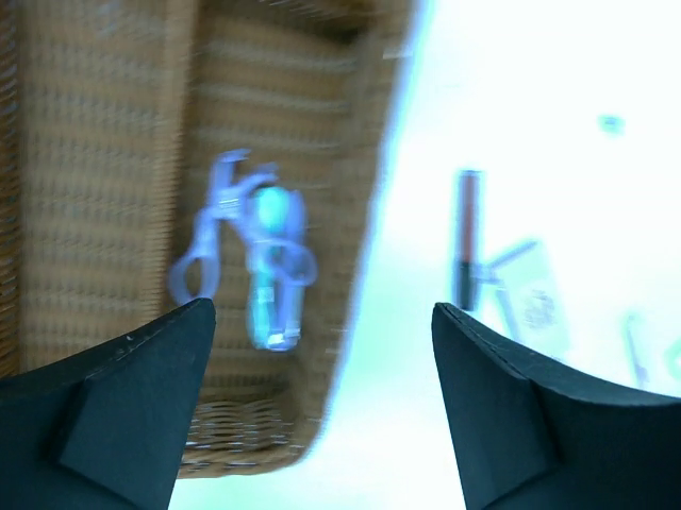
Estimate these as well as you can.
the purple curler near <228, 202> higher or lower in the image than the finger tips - Higher.
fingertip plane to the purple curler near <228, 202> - 10 cm.
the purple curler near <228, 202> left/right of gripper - Left.
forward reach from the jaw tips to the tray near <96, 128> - 12 cm.
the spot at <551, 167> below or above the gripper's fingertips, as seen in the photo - Above.
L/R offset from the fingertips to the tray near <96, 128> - 13 cm to the left.
